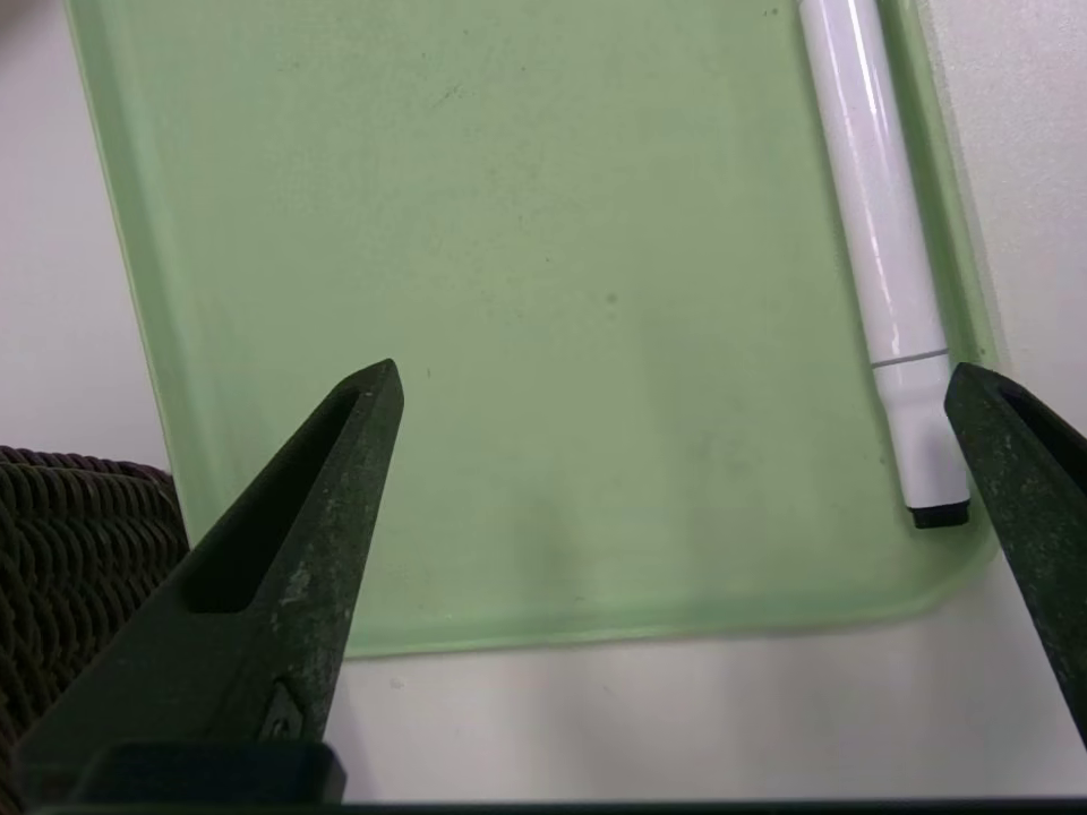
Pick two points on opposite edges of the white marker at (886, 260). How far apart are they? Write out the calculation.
Actual size ≈ 1.6 cm
Edges: (852, 267), (928, 252)
Size in the image = √((928 − 852)² + (267 − 252)²) = 77 px
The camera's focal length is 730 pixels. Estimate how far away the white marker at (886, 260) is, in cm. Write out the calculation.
Depth = focal length × actual size / size in the image = 730 × 1.6 / 77 = 15.2 cm
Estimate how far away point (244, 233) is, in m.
0.250
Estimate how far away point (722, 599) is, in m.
0.189
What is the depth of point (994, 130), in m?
0.154
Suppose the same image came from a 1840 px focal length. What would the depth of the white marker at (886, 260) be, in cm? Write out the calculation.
Depth = focal length × actual size / size in the image = 1840 × 1.6 / 77 = 38.2 cm
